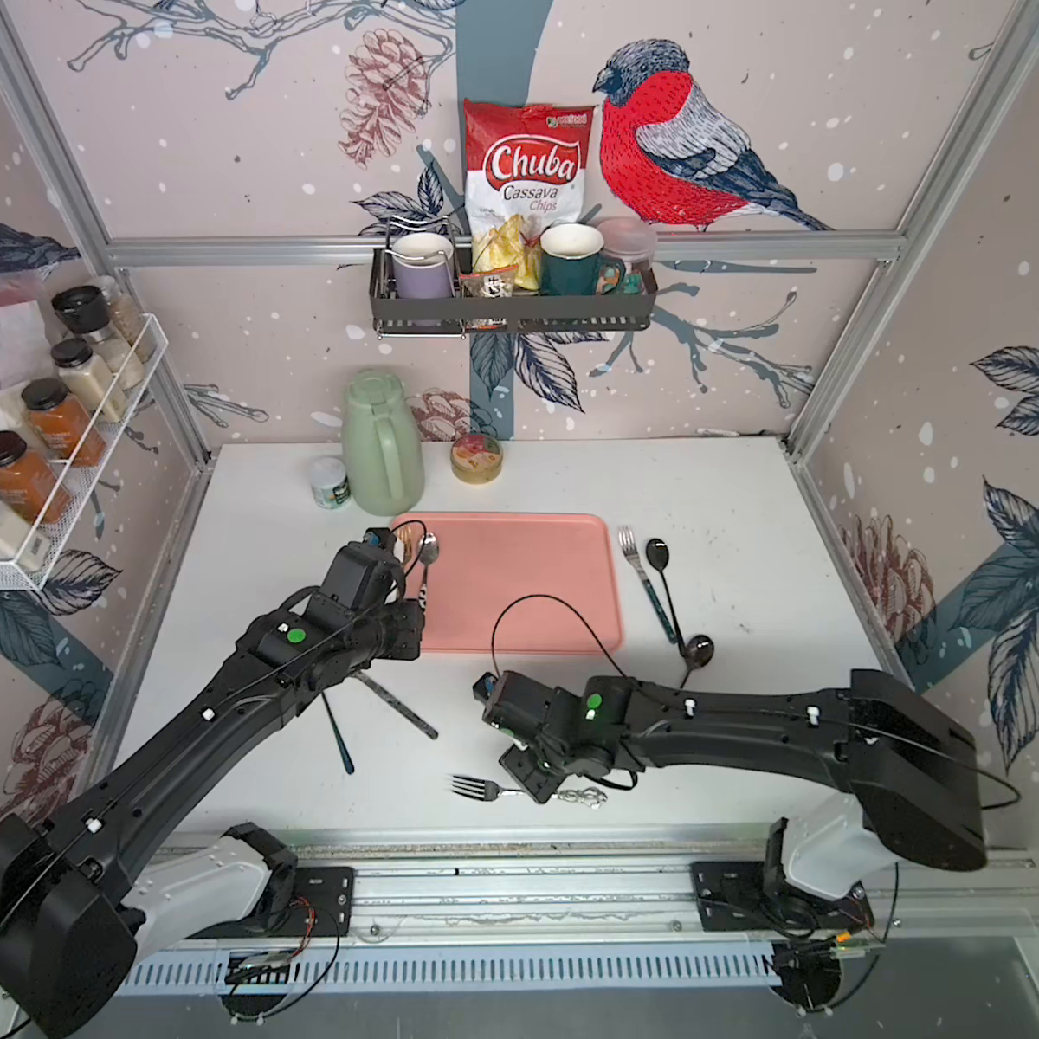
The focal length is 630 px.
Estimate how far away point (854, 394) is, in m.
1.129
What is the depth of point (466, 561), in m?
1.065
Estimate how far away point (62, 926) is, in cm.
37.3
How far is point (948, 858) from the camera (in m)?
0.441
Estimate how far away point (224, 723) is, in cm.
48.2
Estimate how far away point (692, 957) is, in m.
0.714
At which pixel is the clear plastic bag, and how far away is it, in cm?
(8, 318), 70.8 cm
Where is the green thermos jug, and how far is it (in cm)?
(383, 442), 95.8 cm
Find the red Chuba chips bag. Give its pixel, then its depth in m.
(532, 164), 0.806 m
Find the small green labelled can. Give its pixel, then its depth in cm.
(331, 487), 110.9 cm
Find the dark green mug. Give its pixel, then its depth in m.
(572, 262), 0.810 m
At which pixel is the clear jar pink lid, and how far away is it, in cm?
(631, 240), 86.3 cm
